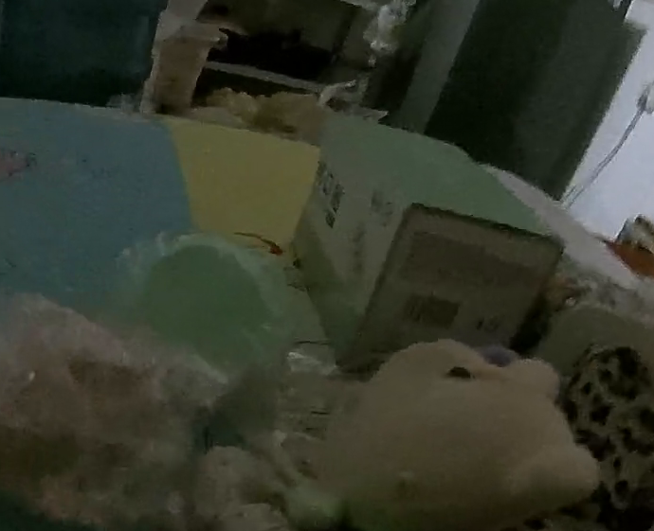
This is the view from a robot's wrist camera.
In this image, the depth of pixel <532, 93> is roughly 1.93 m.
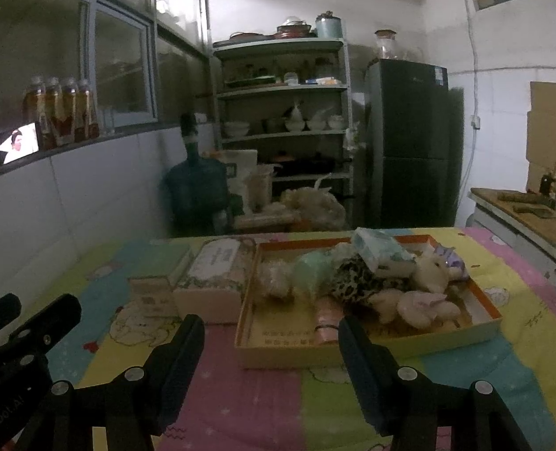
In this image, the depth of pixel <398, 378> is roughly 0.07 m.
